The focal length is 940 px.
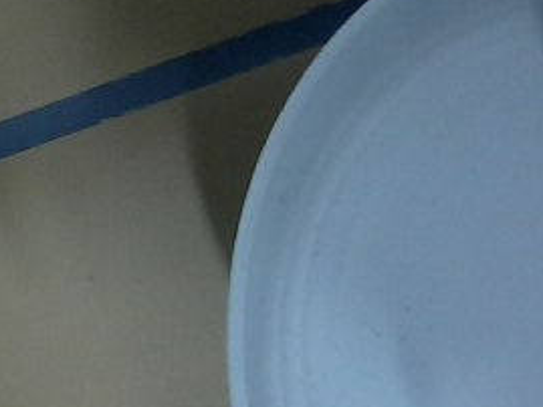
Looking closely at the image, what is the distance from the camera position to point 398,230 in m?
0.230

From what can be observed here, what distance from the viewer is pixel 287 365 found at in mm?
222

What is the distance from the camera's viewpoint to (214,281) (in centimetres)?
26.1

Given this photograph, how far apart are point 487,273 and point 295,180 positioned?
60 millimetres

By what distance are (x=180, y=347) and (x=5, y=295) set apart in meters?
0.052

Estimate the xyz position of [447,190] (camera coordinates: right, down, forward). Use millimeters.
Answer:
(41, -3, 232)

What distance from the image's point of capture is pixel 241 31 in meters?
0.246

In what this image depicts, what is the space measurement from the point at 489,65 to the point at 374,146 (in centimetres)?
3.2

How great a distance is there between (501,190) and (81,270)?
112 millimetres

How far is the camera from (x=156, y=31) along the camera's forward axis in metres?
0.245

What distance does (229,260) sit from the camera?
26.0 cm

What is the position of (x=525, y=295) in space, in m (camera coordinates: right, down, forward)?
(0.061, 0.022, 0.240)

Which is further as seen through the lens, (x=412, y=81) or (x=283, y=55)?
(x=283, y=55)

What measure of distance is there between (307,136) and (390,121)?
0.087ft

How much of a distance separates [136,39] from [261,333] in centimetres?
8.6

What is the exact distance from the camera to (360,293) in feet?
0.754

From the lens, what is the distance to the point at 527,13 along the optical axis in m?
0.220

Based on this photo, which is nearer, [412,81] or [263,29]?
[412,81]

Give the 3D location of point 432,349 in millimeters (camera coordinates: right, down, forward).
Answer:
(39, 36, 238)

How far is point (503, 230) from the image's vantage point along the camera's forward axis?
23.7 centimetres
